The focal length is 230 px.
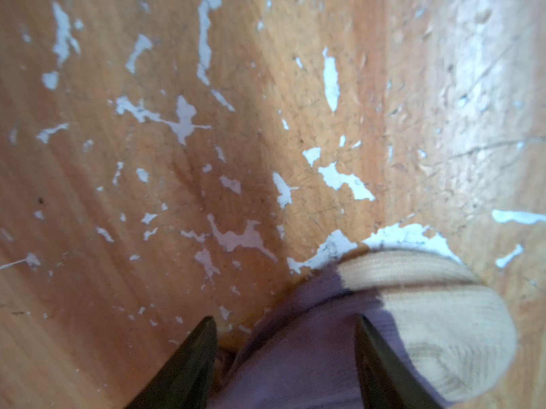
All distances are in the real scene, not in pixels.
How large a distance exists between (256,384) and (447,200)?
0.399ft

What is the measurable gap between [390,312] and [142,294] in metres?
0.14

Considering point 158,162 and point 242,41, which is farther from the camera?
point 158,162

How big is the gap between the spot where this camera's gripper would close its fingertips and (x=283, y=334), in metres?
0.02

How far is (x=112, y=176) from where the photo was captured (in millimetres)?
114

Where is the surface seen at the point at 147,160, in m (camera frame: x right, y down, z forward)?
(-0.056, -0.019, 0.104)

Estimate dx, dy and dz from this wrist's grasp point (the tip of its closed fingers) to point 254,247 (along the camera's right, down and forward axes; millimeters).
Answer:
(-12, -29, 13)

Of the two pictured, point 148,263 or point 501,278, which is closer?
point 501,278

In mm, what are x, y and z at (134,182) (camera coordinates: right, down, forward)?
(-65, -10, 111)

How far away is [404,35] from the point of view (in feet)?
0.20

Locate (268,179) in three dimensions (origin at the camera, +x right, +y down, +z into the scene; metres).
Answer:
(-0.001, -0.009, 0.092)

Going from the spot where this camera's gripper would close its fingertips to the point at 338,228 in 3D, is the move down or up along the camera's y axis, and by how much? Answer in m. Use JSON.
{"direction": "up", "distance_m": 0.039}

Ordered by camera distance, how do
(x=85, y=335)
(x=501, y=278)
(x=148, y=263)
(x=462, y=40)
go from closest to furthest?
(x=462, y=40)
(x=501, y=278)
(x=148, y=263)
(x=85, y=335)

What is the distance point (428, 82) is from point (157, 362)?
225 millimetres

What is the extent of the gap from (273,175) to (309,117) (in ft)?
0.08

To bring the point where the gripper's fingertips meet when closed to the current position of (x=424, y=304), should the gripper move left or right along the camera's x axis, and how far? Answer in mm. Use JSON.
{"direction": "right", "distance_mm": 51}

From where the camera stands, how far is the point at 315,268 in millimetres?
104

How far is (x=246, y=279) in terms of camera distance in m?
0.12

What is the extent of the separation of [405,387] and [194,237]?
3.81 inches

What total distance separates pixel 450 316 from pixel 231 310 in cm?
10.2

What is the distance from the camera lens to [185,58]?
81mm

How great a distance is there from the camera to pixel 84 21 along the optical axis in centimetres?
8.6

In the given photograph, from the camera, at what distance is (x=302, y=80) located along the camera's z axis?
74mm

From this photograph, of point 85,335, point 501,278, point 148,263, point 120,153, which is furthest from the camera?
point 85,335

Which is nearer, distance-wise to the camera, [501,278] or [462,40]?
[462,40]

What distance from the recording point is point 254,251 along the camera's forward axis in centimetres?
11.0

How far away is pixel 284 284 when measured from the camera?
0.11 metres
